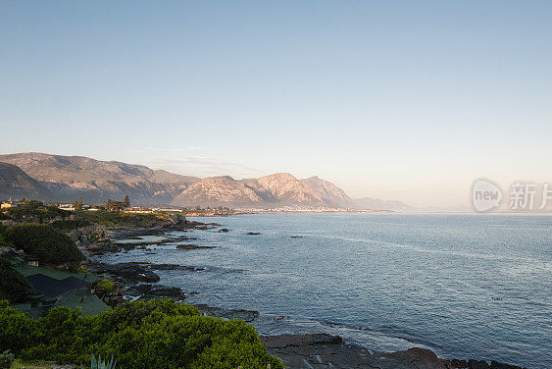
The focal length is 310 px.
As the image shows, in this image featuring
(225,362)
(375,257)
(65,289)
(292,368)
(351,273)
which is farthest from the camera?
(375,257)

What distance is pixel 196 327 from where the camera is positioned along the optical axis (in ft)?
38.4

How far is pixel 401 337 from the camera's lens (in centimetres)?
2361

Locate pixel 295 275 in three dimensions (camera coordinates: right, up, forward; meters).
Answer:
(3.21, -14.16, 46.68)

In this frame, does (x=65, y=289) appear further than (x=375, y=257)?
No

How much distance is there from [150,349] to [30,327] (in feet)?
19.0

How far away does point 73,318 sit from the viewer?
44.3 ft

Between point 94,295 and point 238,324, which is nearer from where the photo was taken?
point 238,324

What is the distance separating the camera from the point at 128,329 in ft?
38.1

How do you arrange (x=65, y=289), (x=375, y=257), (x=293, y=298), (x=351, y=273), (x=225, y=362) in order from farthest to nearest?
1. (x=375, y=257)
2. (x=351, y=273)
3. (x=293, y=298)
4. (x=65, y=289)
5. (x=225, y=362)

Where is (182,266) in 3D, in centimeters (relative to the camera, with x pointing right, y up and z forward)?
(-1487, -1373, 5137)

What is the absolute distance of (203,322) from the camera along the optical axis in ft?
39.4

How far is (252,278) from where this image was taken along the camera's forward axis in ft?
147

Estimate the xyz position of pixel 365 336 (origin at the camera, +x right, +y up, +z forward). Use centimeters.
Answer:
(726, -1233, 2397)

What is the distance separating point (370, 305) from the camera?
104ft

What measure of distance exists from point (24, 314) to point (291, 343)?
1600cm

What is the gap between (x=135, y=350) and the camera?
425 inches

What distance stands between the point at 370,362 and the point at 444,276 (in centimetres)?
3151

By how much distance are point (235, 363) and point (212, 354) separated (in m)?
0.84

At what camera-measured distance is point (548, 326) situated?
25.6m

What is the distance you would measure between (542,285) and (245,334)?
47391 millimetres

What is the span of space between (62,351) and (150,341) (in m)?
3.61

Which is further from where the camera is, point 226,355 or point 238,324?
point 238,324
